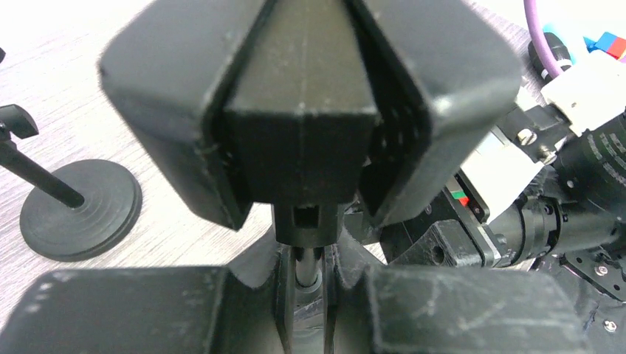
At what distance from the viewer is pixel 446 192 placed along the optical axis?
15.0 cm

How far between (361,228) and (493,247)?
0.278 ft

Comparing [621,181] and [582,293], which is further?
[582,293]

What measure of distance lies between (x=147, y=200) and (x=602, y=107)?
38.5 centimetres

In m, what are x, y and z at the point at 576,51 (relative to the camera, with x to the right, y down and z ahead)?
(0.399, -0.192, 0.479)

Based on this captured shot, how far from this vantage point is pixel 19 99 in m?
0.41

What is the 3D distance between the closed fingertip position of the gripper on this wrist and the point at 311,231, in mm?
58

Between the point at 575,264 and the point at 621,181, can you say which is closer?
the point at 621,181

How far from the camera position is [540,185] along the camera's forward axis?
0.586 ft

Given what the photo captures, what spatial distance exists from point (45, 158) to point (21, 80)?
0.14 meters

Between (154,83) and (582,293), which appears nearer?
(154,83)

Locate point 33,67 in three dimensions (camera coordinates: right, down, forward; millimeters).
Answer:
(-385, -152, 435)

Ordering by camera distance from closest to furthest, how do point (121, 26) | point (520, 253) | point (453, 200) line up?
point (453, 200), point (520, 253), point (121, 26)

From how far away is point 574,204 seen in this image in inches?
7.03

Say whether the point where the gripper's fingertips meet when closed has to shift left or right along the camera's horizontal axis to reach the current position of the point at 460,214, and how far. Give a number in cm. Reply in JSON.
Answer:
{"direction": "right", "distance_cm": 7.0}

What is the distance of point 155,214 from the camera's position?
1.133 ft

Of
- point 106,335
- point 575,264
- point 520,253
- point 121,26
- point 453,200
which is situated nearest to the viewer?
point 106,335

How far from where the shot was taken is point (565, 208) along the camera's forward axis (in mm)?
178

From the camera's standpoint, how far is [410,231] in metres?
0.19

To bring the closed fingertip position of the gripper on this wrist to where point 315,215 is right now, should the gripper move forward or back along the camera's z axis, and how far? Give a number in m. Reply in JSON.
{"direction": "back", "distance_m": 0.061}

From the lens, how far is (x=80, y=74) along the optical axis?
0.43 metres

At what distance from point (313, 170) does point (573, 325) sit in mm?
35

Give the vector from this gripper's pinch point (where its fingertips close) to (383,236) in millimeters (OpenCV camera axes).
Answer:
(53, 23, 76)

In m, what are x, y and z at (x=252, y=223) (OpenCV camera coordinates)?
(-0.066, 0.049, 0.348)

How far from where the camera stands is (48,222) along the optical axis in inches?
12.35

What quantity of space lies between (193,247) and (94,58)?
0.33m

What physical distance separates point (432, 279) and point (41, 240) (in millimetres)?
392
